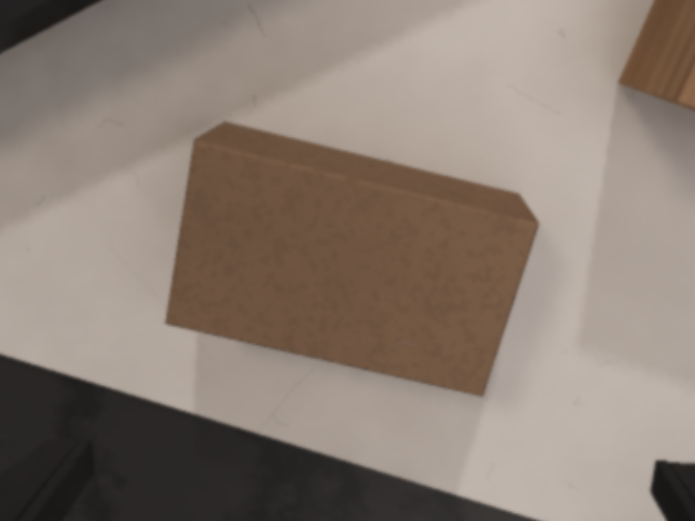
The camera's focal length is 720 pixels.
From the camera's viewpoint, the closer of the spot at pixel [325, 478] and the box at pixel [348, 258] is the box at pixel [348, 258].
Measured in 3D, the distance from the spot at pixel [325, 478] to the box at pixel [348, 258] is 8.4 cm.
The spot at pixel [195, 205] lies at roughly 15.3 cm from the camera.
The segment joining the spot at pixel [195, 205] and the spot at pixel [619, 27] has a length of 10.4 cm.
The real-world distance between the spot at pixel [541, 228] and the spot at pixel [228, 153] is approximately 8.1 cm.
